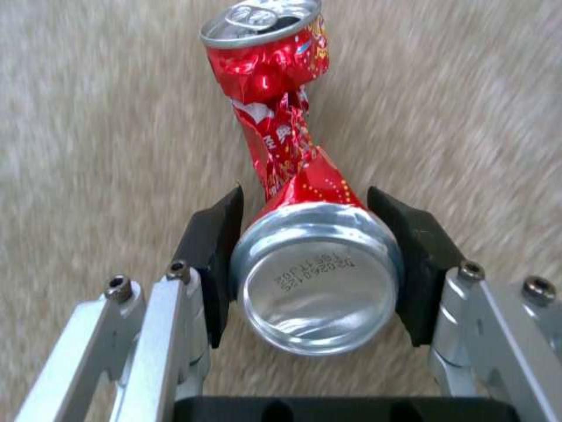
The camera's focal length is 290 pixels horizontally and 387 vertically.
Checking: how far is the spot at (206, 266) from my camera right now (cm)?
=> Roughly 8.5 cm
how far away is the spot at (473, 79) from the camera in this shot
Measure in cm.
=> Roughly 15.2 cm
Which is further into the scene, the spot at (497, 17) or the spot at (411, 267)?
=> The spot at (497, 17)
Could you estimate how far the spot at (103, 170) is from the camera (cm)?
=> Roughly 15.6 cm
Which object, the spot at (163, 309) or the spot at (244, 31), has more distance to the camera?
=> The spot at (244, 31)
